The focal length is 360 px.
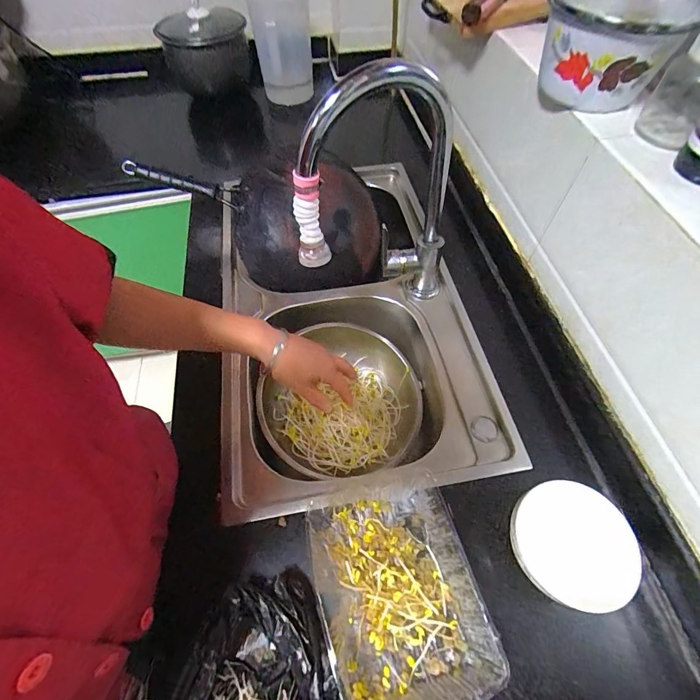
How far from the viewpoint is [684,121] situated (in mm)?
418

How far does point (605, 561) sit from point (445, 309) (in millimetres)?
402

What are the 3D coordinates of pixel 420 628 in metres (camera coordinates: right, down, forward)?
(0.077, 0.305, 0.398)

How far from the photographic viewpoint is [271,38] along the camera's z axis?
91.0cm

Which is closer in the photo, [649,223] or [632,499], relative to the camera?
[649,223]

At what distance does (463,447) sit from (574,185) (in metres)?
0.390

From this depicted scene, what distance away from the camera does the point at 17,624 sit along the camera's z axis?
195 millimetres

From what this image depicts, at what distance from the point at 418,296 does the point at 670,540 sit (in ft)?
1.535

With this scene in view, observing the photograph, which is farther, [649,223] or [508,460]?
[508,460]

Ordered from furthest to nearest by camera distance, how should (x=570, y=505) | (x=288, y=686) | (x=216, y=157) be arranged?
1. (x=216, y=157)
2. (x=570, y=505)
3. (x=288, y=686)

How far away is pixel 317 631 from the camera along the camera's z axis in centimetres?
37.2

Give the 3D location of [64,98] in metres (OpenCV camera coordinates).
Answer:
(-0.791, -0.697, 1.008)

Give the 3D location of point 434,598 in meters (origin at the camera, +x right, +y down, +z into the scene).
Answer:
(0.095, 0.279, 0.409)

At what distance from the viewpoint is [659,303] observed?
1.277 feet

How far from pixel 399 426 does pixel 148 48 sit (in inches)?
48.67

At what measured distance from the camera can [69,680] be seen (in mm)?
235

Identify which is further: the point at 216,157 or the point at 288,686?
the point at 216,157

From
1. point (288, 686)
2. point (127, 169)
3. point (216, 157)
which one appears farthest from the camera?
point (216, 157)

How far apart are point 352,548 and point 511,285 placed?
496mm

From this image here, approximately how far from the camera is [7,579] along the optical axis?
0.192m

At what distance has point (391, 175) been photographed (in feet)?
2.879

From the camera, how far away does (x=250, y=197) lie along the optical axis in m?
0.677

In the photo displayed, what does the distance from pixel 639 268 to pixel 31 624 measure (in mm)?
593
